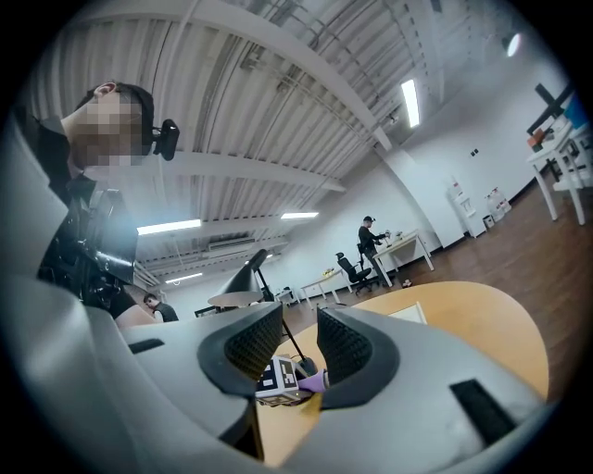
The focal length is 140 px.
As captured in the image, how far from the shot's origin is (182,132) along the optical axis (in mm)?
1152

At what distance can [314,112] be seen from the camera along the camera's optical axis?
1.67 metres

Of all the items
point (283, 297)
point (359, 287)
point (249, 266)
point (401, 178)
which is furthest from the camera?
point (283, 297)

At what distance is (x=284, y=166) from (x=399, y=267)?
3467mm

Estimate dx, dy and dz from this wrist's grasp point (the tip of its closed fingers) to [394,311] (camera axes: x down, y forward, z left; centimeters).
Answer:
(28.5, 36.8, -41.6)

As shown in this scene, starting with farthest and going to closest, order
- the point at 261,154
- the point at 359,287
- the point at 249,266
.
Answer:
1. the point at 359,287
2. the point at 261,154
3. the point at 249,266

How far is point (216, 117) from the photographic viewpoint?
1.22 m

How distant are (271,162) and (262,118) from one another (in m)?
0.80

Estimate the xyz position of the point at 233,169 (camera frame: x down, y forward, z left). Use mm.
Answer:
(-879, 1777, 912)

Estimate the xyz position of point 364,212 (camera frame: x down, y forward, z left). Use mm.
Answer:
(-502, 3369, -1721)

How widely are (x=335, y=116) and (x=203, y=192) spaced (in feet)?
8.30

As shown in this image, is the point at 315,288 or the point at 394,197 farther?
the point at 315,288

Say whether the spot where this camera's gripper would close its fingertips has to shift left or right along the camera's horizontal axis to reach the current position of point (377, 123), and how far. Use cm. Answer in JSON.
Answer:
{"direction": "right", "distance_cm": 133.4}

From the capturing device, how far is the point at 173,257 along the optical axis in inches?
123.86

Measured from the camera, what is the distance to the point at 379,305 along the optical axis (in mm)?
586

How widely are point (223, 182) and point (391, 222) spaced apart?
11.884ft

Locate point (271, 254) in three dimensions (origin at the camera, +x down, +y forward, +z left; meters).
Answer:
(0.884, 5.463, 1.058)

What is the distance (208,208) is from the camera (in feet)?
8.11

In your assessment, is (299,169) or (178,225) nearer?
(178,225)

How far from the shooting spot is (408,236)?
7.592 feet

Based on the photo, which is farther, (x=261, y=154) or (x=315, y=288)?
(x=315, y=288)

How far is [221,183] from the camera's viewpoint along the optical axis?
7.056 ft

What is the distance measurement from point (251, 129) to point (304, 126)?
81.1 centimetres

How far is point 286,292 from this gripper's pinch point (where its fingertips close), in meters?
5.63

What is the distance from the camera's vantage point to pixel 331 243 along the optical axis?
415.7 centimetres

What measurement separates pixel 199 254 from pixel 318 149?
13.264 ft

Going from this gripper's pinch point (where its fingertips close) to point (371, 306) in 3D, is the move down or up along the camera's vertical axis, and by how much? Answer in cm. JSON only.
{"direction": "down", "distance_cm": 33.8}
